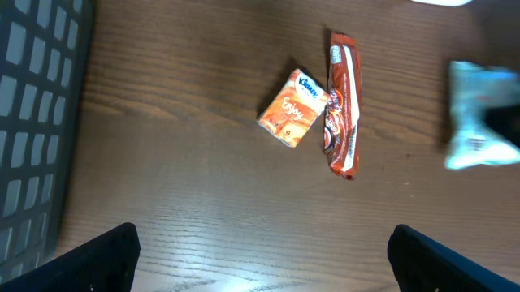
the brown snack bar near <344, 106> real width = 3.7cm
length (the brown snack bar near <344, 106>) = 16.6cm
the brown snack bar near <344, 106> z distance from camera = 30.4cm
